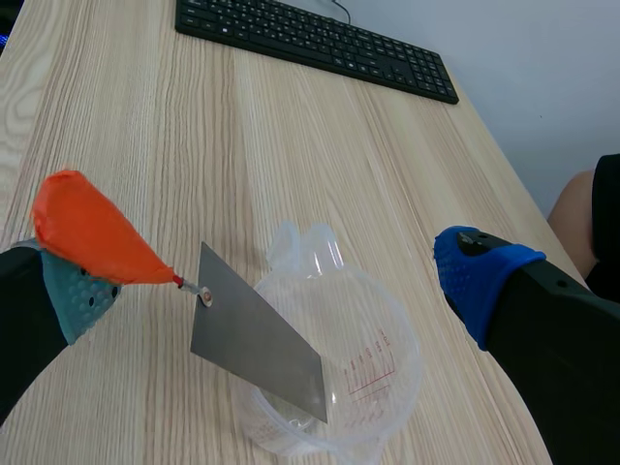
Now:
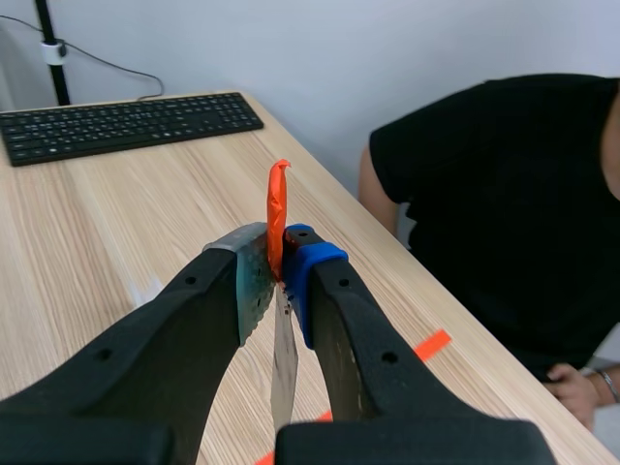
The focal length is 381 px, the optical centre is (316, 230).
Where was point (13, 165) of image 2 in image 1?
[176, 29]
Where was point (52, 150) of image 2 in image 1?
[224, 30]
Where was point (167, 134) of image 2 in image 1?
[350, 64]
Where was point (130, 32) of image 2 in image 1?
out of view
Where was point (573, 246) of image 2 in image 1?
out of view
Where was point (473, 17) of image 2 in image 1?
out of view
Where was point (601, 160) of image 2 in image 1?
out of view
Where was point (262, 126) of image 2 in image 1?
[455, 101]
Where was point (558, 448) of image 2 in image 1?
out of view
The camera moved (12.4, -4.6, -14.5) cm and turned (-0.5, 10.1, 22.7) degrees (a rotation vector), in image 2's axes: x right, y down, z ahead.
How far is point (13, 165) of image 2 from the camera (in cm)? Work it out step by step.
Same point in image 1: (176, 29)
Lens distortion: too large to triangulate
Depth ≈ 52.2 cm
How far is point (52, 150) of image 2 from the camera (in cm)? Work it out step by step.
Same point in image 1: (224, 30)
Lens distortion: small
With the camera's turn undone = (224, 30) rotated by (0.5, -10.1, -22.7) degrees = (71, 79)
Parallax in y = 79 - 150 = -71 px
Pixels from centre = 79 - 230 = -151 px
Depth = (focal length × move down - pixels from centre × move ahead) / parallax = (381 × (-4.6) - (-151) × (-14.5)) / (-71) = (-1752.6 - 2189.5) / (-71) = -3942.1 / (-71) = 55.5 cm
